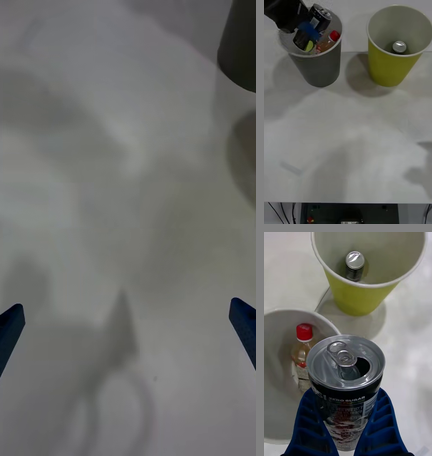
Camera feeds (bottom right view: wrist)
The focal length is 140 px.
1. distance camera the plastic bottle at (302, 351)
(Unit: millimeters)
285 millimeters
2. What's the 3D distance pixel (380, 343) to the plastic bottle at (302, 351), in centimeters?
26.3 centimeters
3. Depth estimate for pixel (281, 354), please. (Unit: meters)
0.366 meters
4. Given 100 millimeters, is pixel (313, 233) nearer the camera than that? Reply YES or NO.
NO
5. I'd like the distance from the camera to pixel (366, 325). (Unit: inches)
18.0 inches
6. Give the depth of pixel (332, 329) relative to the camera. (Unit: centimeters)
23.5 centimeters
